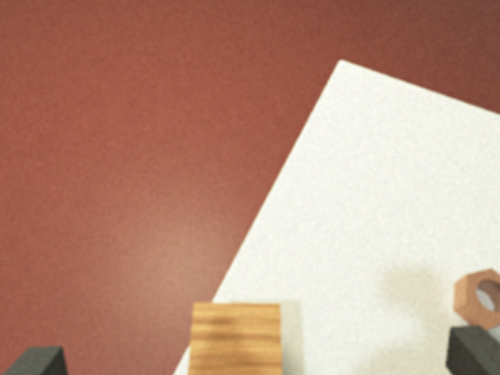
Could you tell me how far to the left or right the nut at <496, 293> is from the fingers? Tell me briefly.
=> Roughly 18cm right for the nut at <496, 293>.
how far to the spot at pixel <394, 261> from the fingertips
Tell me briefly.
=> About 22cm from the spot at pixel <394, 261>.
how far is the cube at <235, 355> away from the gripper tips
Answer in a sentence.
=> Distance is 11cm.
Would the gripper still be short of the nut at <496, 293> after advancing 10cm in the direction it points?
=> Yes.
